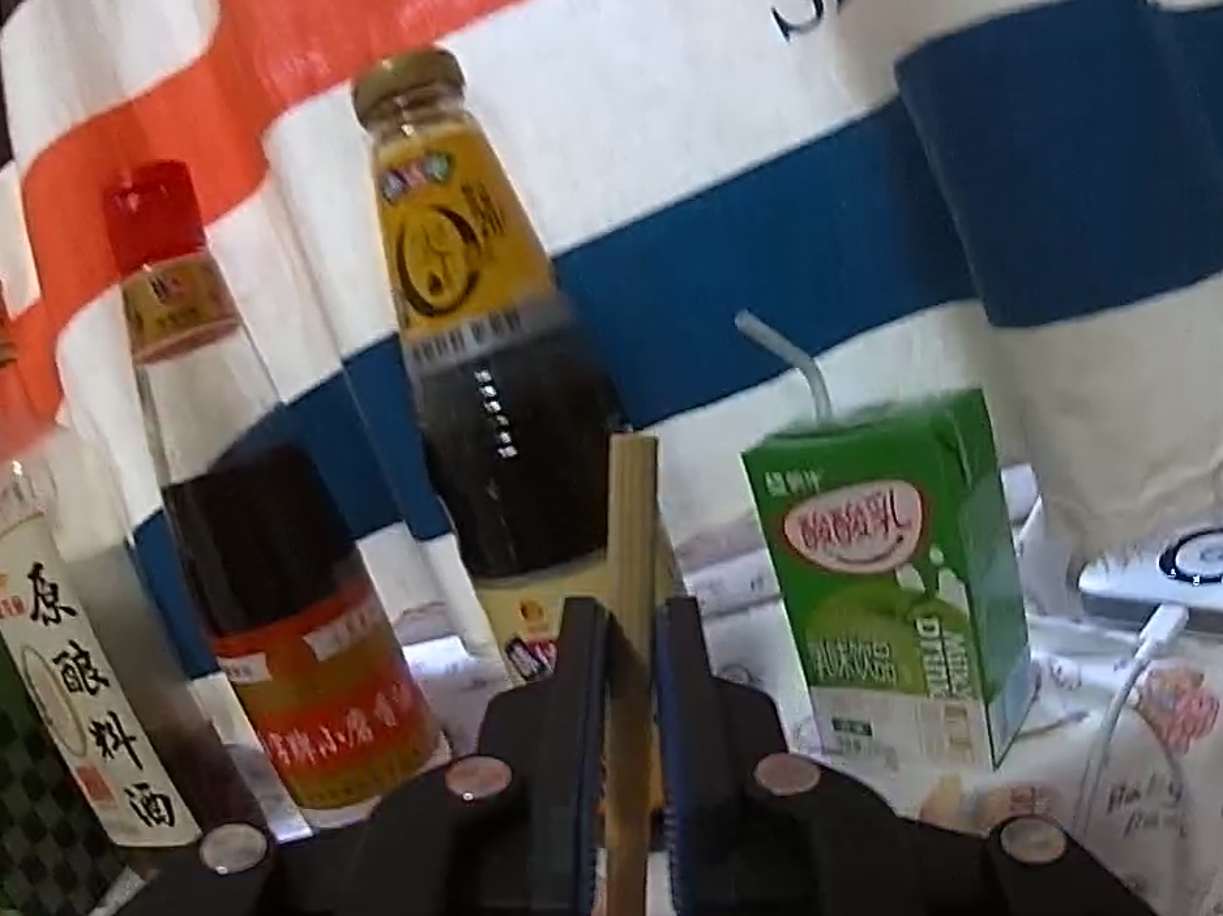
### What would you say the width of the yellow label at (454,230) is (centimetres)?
3.8

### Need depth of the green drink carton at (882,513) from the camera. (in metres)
0.206

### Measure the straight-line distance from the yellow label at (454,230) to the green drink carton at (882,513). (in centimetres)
13.5

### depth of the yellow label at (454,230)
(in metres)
0.199

